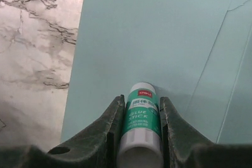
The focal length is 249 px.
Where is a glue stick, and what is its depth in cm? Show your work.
Position in the image: (139, 132)
Opposite edges: (122, 133), (161, 133)
Apparent size = 161 - 122 = 39 px
Physical size ~ 1.7 cm
Depth = focal length * physical size / apparent size = 249 * 1.7 / 39 = 10.9 cm
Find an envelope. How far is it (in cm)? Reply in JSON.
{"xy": [160, 43], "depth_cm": 16.3}
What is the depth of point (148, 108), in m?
0.13
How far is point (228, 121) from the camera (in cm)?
16.4
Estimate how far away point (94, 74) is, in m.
0.17
